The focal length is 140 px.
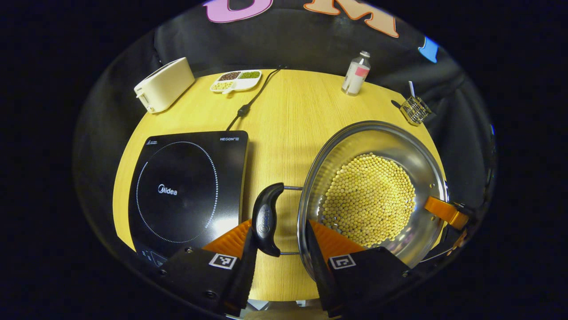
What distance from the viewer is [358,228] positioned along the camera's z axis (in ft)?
0.515

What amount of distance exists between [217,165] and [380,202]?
10.18 inches

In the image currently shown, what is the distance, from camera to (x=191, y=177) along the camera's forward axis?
189 mm

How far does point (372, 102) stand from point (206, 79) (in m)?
0.630

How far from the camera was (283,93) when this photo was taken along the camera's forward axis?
0.363m

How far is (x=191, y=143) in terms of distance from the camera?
21.7 centimetres

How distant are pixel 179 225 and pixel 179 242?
3.5 centimetres

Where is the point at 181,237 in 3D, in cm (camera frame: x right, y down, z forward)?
(-15.5, 13.0, 14.2)

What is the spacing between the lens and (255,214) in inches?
4.58

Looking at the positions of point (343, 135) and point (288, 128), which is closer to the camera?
point (343, 135)

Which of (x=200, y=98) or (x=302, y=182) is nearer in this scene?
(x=302, y=182)

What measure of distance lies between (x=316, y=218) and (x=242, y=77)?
1.645 ft

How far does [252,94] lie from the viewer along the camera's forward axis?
35.8cm

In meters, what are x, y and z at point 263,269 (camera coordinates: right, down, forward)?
(-0.033, 0.197, 0.165)

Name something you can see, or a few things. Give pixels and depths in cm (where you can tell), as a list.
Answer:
- induction cooktop (187, 191): 17.7 cm
- black power cord (247, 106)
- white divided dish (237, 78): 37.8 cm
- round wooden table (284, 125): 30.1 cm
- small clear bottle (356, 73)
- cream toaster (164, 84)

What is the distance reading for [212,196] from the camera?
7.06 inches

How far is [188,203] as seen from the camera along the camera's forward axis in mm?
169

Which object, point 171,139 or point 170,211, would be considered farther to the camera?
point 171,139
